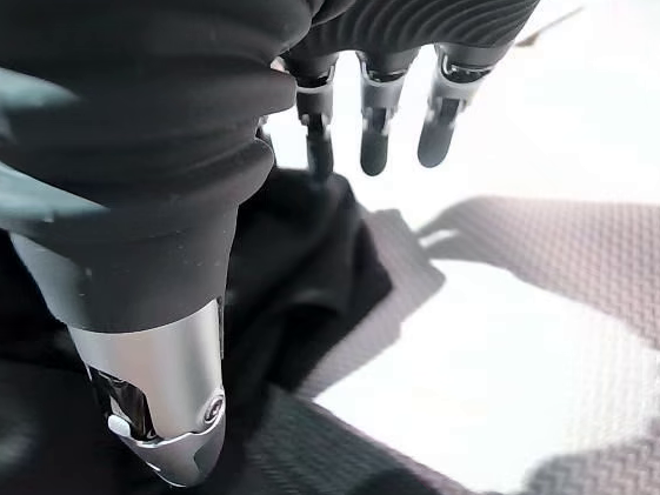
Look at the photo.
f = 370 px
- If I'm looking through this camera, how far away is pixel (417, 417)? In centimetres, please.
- Approximately 12.1 cm.
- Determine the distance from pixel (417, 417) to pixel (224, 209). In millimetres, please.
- roughly 98 mm
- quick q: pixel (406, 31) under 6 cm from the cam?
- No.
